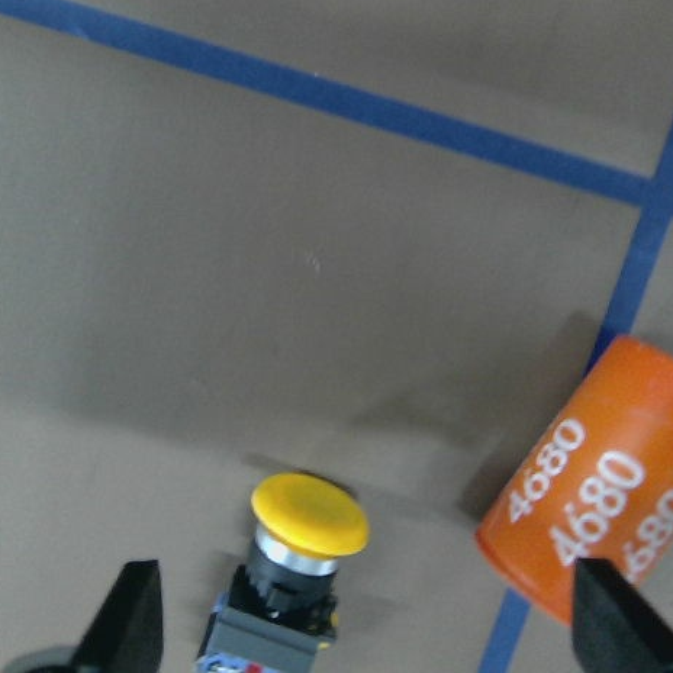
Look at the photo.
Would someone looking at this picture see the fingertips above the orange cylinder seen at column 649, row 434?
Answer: no
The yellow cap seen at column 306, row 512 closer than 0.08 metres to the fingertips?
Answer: yes
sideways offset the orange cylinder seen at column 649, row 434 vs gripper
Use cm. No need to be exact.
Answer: 8 centimetres right
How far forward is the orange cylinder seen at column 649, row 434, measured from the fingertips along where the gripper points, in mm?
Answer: 26 millimetres
